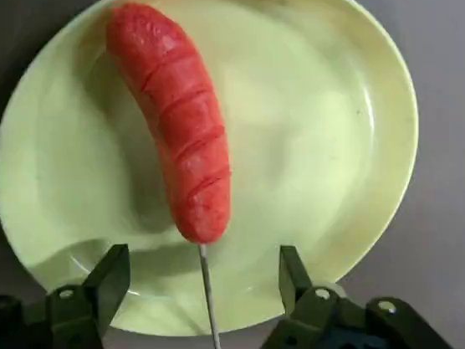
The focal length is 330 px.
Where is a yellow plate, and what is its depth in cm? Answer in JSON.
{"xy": [304, 130], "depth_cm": 16.0}
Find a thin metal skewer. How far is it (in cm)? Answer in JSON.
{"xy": [206, 290], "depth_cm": 16.2}
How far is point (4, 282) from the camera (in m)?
0.17
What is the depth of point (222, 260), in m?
0.19
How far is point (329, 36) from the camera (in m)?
0.14
